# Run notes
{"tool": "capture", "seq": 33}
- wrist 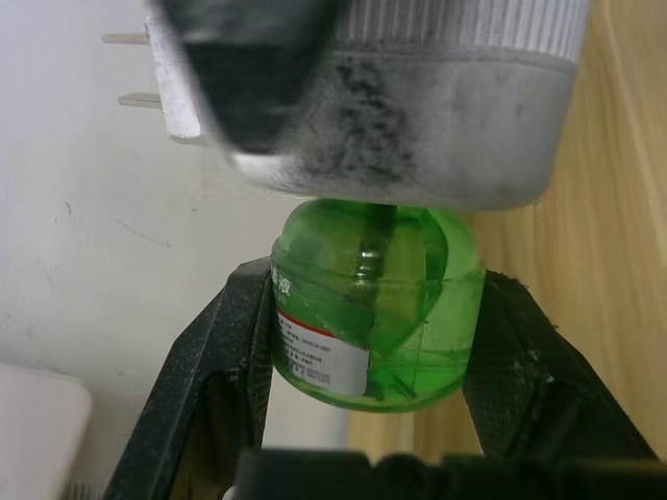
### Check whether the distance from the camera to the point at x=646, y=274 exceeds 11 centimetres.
yes

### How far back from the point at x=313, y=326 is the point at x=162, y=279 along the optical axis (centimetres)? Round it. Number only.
15

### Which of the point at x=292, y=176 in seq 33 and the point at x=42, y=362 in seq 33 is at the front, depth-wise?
point at x=292, y=176 in seq 33

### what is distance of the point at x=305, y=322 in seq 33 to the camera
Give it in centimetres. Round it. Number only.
7

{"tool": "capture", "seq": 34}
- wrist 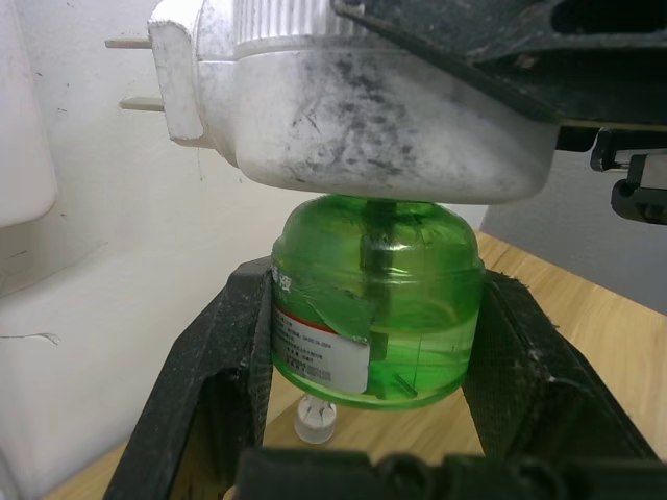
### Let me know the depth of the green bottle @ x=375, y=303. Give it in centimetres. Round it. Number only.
7

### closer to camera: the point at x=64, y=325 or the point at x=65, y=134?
point at x=65, y=134

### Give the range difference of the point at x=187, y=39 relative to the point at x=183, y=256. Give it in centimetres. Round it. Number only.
-16

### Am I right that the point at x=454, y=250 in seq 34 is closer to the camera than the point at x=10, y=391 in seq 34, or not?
yes

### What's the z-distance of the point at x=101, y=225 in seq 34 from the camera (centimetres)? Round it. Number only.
19

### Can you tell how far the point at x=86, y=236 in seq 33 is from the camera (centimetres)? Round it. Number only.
20

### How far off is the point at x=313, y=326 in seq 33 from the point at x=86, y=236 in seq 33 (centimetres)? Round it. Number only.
18

